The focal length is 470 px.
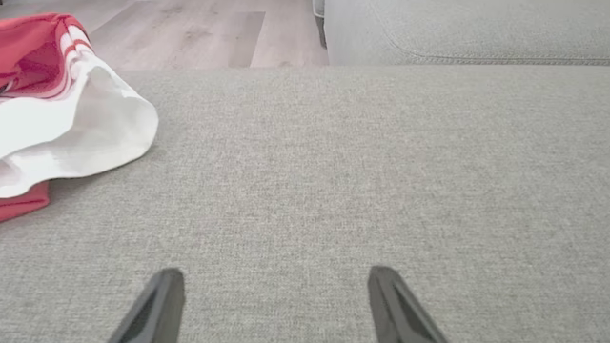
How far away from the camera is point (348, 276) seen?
7.17 inches

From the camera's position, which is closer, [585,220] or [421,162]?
[585,220]

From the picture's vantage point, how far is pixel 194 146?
0.896 feet

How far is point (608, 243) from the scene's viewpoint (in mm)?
199

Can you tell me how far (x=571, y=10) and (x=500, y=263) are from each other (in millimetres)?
626

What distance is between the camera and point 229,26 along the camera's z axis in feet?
6.917

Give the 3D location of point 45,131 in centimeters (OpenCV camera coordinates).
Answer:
(-13.1, -2.1, 23.2)

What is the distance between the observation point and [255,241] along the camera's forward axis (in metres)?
0.199

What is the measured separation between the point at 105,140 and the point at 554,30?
0.591m

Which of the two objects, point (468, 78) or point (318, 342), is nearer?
point (318, 342)

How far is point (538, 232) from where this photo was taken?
0.205 meters

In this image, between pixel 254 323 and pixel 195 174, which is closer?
pixel 254 323

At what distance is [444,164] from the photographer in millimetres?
252

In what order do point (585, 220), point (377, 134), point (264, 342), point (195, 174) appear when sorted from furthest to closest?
1. point (377, 134)
2. point (195, 174)
3. point (585, 220)
4. point (264, 342)

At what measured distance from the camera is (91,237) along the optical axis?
202 millimetres

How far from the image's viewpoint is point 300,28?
207.1 cm

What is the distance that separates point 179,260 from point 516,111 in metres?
0.232

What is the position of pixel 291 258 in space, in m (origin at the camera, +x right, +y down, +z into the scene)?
(-0.005, 0.036, 0.190)

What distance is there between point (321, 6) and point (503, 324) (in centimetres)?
173.3

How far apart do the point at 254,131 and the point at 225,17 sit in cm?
211.5

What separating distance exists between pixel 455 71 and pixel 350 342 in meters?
0.296

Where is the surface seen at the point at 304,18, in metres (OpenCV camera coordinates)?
(-0.005, -0.675, 2.223)

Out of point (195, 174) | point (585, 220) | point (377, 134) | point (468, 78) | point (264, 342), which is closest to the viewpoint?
point (264, 342)
